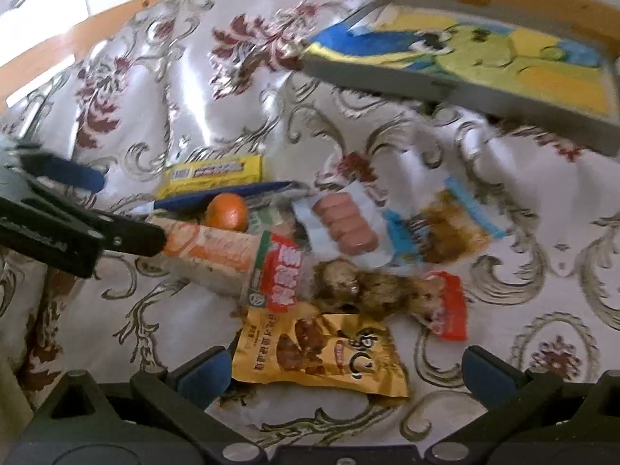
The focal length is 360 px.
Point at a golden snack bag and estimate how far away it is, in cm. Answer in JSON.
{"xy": [319, 355], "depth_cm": 20.4}
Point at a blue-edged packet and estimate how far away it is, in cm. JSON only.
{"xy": [443, 226], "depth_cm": 27.6}
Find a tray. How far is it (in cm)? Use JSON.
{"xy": [390, 78], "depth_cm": 31.5}
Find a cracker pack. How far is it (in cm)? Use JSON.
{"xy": [209, 254], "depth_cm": 23.2}
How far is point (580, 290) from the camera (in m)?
0.228
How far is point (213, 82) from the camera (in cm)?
36.6
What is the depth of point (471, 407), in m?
0.174
